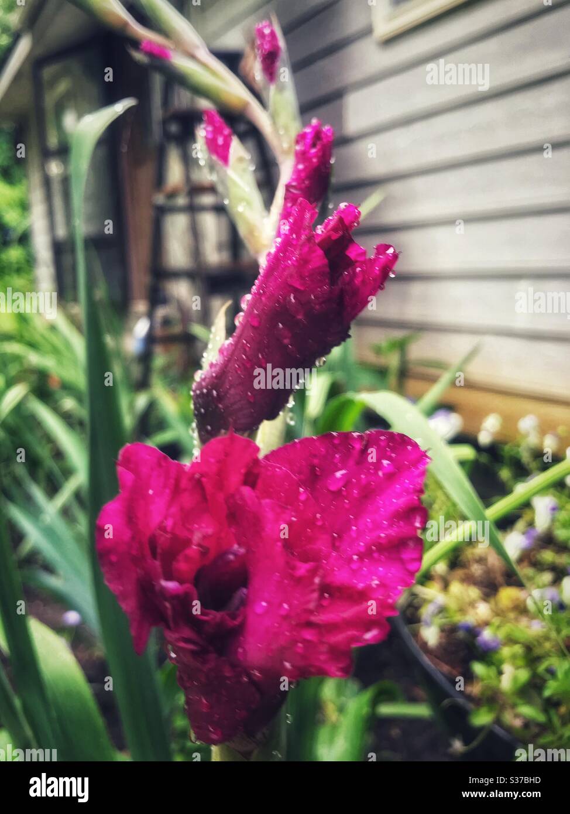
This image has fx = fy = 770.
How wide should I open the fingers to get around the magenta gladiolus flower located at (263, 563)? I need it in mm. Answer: About 90 millimetres.
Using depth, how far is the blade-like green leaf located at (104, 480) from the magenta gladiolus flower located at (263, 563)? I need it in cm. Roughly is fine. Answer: Somewhere around 13 centimetres.
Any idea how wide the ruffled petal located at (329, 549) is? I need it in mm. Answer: About 51 millimetres across.
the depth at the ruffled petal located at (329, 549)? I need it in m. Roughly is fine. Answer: Depth: 0.21 metres.
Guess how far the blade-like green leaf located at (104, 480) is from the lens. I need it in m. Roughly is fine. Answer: Depth: 0.32 metres.
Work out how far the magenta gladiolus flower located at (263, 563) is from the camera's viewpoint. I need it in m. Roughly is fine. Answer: It's about 0.21 metres away.
